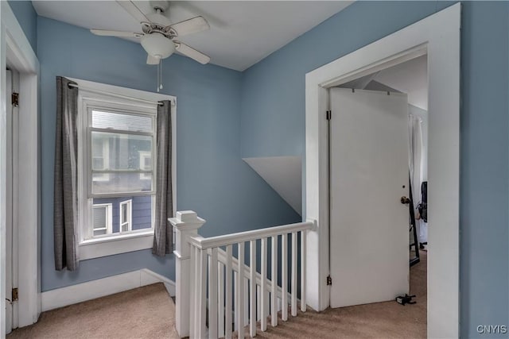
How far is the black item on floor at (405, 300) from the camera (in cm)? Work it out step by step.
Edge pixels: (395, 299), (416, 297)
Real size ≈ 17.7 cm
Size in pixels = √((416 − 395)² + (299 − 297)²) = 21 px
Focal length ≈ 240 px
Depth = focal length × real size ÷ size in pixels = 240 × 17.7 ÷ 21 = 202.3 cm
